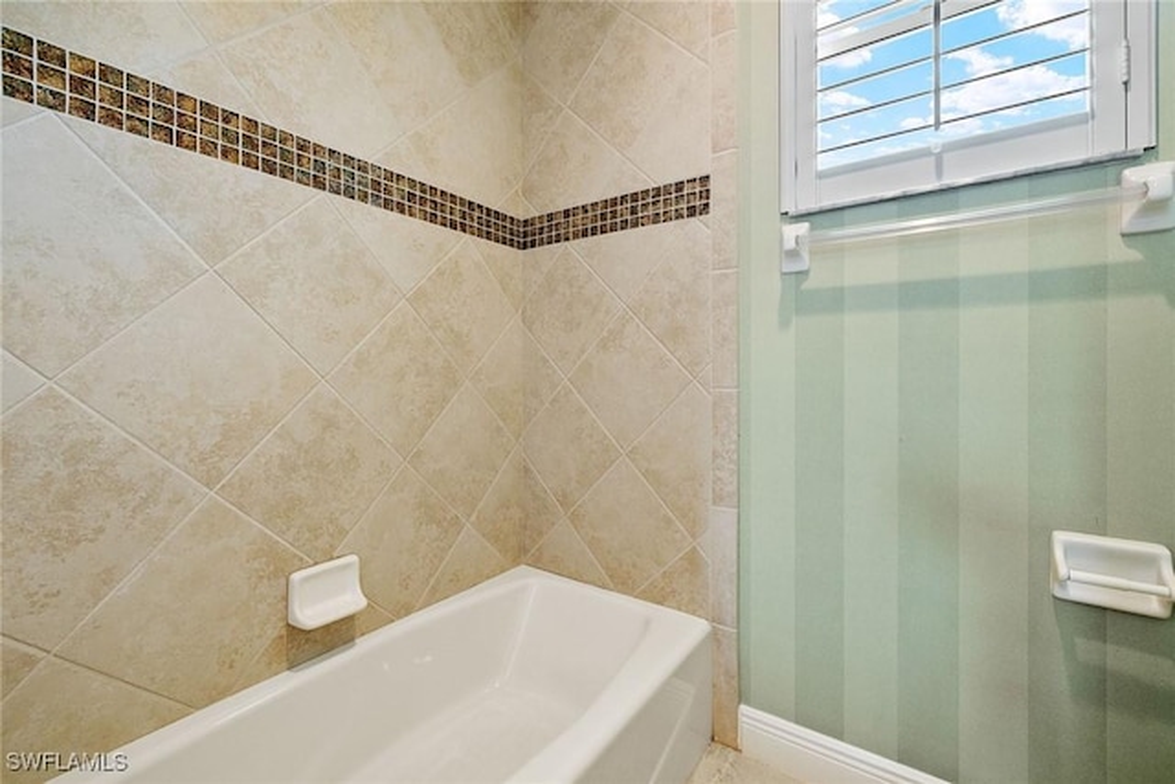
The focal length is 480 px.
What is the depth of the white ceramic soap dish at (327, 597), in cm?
113.9
